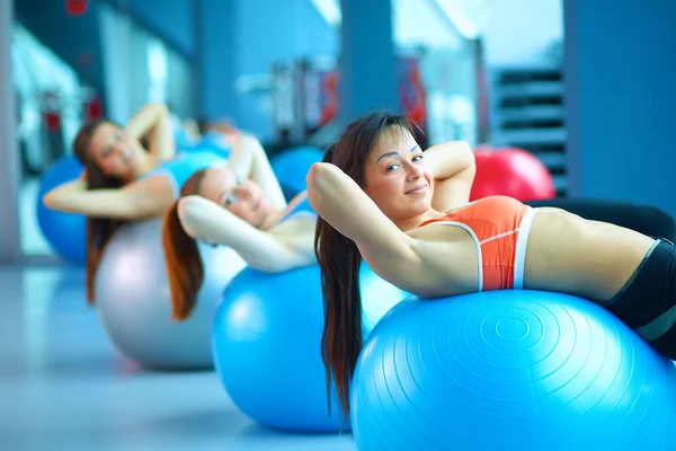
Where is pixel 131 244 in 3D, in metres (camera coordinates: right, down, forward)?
(-0.89, 0.08, 4.44)

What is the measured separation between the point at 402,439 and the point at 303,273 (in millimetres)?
1175

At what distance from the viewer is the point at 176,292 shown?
3770 millimetres

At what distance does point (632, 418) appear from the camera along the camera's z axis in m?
2.11

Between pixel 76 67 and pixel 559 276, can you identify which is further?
pixel 76 67

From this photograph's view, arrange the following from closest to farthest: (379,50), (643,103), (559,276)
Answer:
1. (559,276)
2. (643,103)
3. (379,50)

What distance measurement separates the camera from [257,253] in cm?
328

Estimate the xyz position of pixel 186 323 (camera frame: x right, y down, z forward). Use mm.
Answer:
(-625, 402, 4270)

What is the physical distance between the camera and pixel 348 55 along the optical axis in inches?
292

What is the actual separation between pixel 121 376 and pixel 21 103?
5.64m

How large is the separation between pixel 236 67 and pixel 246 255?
8.80 meters

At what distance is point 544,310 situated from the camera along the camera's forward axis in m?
2.18

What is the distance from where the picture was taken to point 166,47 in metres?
11.1

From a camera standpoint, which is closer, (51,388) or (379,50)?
(51,388)

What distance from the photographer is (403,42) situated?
998 centimetres

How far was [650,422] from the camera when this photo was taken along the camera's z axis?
213 cm

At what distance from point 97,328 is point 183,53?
6354 mm

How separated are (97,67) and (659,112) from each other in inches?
269

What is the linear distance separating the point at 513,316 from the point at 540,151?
6673mm

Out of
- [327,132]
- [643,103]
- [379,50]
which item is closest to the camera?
[643,103]

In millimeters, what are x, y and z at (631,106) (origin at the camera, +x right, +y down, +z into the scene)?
(1193, -483, 4211)

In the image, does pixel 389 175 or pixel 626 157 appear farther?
pixel 626 157

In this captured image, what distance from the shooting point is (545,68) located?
8555 mm
